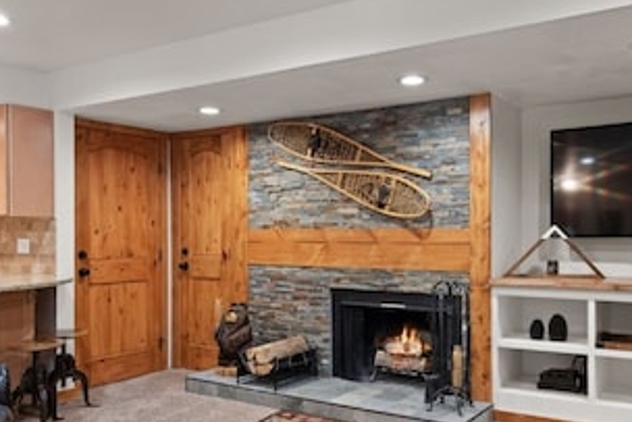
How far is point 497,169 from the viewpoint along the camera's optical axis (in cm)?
410

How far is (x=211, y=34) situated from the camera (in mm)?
4016

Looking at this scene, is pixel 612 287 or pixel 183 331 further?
pixel 183 331

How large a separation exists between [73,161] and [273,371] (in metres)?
2.31

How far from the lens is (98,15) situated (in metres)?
3.73

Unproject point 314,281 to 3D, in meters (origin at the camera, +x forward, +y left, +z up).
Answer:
(4.86, -0.02, -0.57)

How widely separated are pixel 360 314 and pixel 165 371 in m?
2.14

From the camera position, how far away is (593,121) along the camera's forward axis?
416cm

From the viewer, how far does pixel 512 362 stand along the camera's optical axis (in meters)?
4.14

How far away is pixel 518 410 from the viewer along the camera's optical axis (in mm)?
3806

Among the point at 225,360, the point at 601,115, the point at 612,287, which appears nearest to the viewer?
the point at 612,287

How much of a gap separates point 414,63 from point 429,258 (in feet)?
4.79

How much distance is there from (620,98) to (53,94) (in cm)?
418

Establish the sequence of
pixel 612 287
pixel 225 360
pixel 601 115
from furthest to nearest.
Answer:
pixel 225 360 → pixel 601 115 → pixel 612 287

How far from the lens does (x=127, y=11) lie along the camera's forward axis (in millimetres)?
3655

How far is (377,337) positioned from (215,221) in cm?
185

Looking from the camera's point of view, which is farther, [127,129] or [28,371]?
[127,129]

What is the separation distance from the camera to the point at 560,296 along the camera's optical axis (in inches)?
146

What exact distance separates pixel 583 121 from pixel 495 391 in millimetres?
2010

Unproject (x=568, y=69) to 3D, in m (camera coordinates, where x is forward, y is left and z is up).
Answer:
(3.41, -1.46, 0.81)

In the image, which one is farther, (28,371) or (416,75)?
(28,371)

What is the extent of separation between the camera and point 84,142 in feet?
17.6

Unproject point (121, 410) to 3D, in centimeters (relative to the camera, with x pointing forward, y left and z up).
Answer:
(454, 136, -144)
